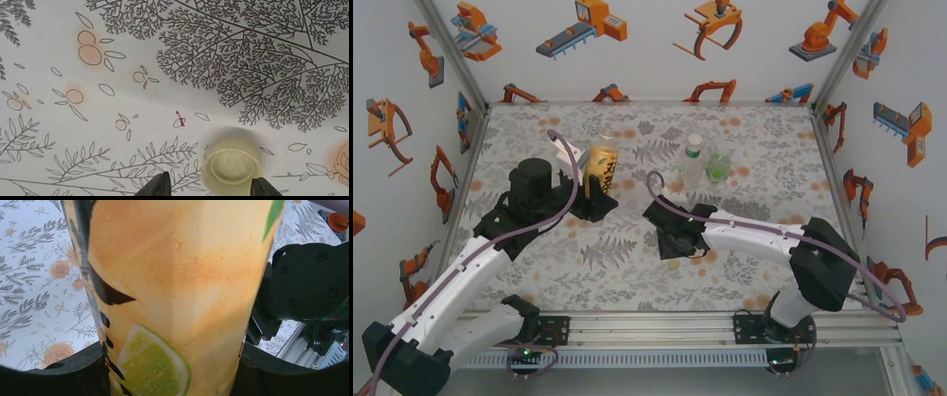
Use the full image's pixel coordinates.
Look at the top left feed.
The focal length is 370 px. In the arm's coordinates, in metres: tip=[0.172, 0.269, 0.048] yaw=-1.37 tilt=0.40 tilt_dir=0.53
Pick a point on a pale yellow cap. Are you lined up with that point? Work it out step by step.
Pale yellow cap: pixel (232, 163)
Spot straight below the gripper: (221, 139)
Offset right in the image ≈ 0.006 m
Offset up in the image ≈ -0.014 m
Image right, in the arm's axes = (cos(yaw), sin(yaw)) = (cos(-1.37), sin(-1.37)) = (0.199, -0.980)
Image up, in the arm's axes = (-sin(yaw), cos(yaw)) = (0.980, 0.199)
Move = offset right × image right + offset up × image up = 0.006 × (0.199, -0.980) + (-0.014) × (0.980, 0.199) = (-0.013, -0.009) m
Target = tip + move = (0.172, 0.269) + (-0.013, -0.009) = (0.159, 0.260) m
Distance to move = √((-0.013)² + (-0.009)²) = 0.016 m
Lined up (within 0.02 m)? 0.016 < 0.02, so yes
